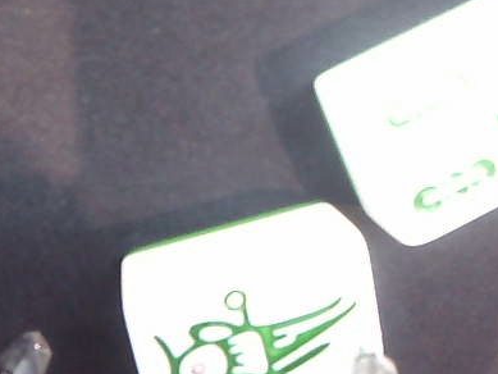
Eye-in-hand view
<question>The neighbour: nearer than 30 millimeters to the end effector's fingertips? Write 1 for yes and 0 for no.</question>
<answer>0</answer>
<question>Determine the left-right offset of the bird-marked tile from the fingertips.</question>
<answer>Right 10 millimeters</answer>
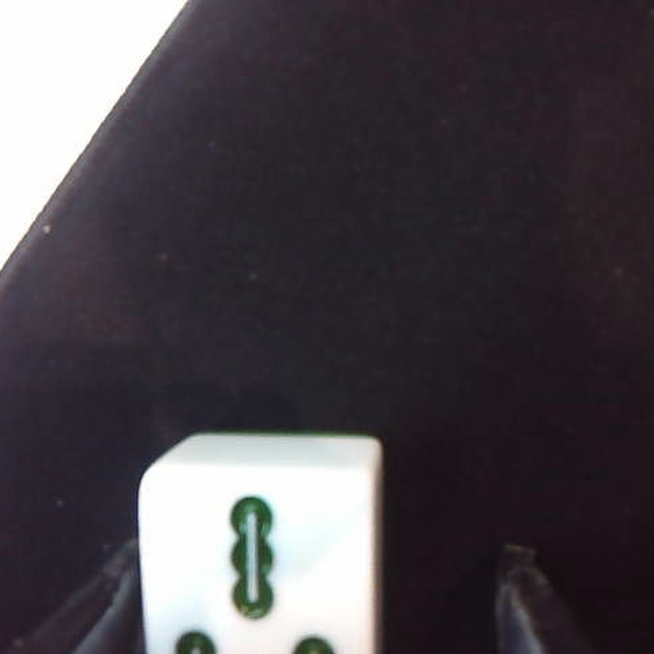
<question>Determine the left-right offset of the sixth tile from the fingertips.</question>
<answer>Left 7 millimeters</answer>
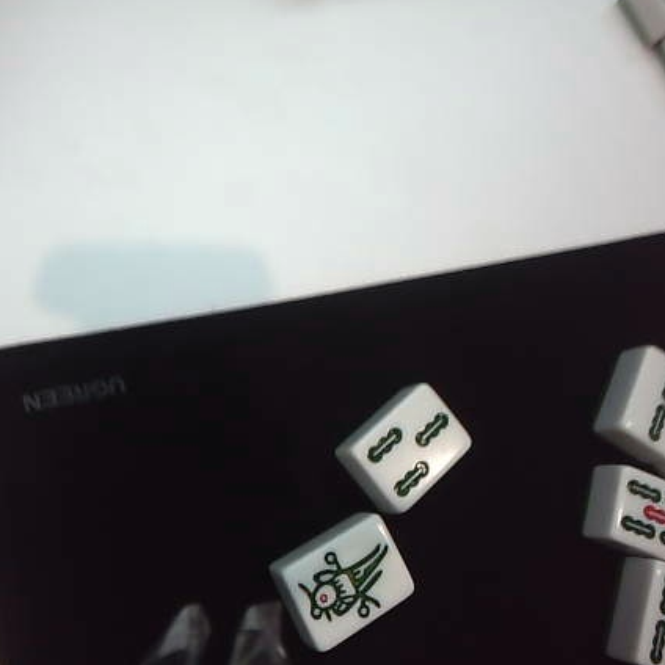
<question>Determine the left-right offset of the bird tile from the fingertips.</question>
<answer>Right 27 millimeters</answer>
